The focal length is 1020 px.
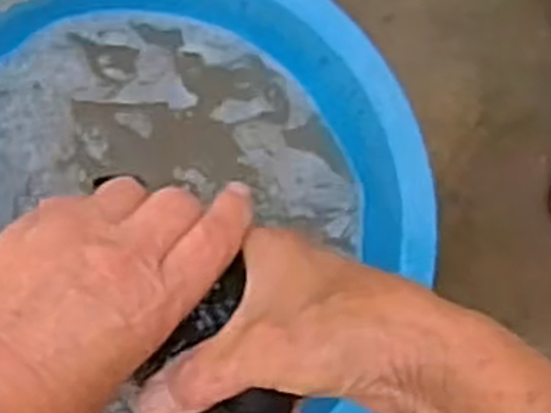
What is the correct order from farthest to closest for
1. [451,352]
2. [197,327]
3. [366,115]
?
[366,115] → [197,327] → [451,352]

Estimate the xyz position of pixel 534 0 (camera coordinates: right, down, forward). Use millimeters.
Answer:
(305, -242, 1206)

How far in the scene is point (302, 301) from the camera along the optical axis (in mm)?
360

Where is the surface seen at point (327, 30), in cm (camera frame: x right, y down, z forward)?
(5.2, -17.5, 101.7)

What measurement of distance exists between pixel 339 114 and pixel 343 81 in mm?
43

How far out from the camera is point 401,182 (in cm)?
101.5

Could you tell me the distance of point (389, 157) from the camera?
1017mm

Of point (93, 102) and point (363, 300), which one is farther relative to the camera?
point (93, 102)

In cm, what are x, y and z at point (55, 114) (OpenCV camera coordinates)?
(-23.0, -9.6, 106.1)

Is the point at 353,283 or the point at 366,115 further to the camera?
the point at 366,115

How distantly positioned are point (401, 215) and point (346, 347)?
2.221ft

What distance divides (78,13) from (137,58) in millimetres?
76

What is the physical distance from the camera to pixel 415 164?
1.015 metres

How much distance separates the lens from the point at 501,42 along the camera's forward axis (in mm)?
1200

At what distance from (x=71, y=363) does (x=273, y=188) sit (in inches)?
29.65

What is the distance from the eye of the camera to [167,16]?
3.541 ft

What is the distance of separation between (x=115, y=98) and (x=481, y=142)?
432 millimetres

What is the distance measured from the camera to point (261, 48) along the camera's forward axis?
108.7 cm

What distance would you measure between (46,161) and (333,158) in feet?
0.990

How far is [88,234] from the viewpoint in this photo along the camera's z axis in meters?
0.364

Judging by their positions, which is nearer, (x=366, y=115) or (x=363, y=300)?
(x=363, y=300)

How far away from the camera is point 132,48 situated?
1073 millimetres

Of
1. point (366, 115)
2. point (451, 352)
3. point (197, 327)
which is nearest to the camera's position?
point (451, 352)
